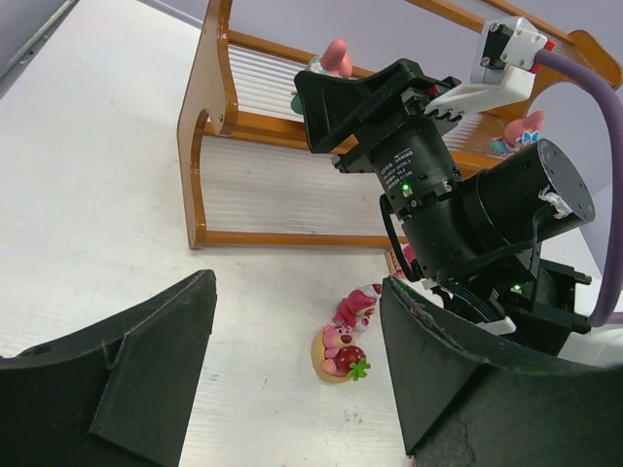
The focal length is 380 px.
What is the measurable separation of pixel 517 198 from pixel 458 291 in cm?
7.6

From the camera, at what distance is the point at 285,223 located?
0.510m

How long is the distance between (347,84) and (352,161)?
0.191 ft

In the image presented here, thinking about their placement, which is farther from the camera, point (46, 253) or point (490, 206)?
point (46, 253)

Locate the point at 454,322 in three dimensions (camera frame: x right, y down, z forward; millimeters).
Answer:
(36, 21, 95)

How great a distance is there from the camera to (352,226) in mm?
565

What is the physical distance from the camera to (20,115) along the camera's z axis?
0.419 meters

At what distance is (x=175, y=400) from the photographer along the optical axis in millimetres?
107

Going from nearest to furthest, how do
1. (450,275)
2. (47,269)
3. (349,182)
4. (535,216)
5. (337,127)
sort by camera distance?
(535,216) < (450,275) < (337,127) < (47,269) < (349,182)

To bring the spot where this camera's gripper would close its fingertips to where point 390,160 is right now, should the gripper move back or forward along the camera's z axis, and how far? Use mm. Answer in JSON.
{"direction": "forward", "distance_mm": 131}

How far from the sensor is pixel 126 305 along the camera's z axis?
367 millimetres

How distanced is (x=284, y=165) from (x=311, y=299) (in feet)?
0.689

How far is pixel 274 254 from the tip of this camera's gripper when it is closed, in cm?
32.8

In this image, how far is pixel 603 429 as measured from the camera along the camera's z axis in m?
0.041

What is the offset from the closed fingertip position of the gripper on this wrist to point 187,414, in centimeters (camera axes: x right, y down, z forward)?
(-3.3, 3.8, -3.1)

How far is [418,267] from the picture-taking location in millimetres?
285

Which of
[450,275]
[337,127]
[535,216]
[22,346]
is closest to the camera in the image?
[535,216]

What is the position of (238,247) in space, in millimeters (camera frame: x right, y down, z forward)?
(-85, 12, 457)

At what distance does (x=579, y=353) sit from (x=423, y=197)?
14.4 cm

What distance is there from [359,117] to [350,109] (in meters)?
0.024

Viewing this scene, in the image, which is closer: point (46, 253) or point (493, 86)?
point (493, 86)

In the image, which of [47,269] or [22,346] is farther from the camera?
[47,269]

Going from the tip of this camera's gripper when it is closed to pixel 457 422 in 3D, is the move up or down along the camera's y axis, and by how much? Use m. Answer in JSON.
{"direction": "down", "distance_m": 0.018}

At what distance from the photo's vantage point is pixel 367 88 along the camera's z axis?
276 millimetres

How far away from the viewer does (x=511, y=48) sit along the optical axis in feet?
0.722

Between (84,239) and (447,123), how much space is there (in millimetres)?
356

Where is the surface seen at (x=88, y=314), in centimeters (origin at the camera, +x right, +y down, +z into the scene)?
(-20.3, 7.1, 34.9)
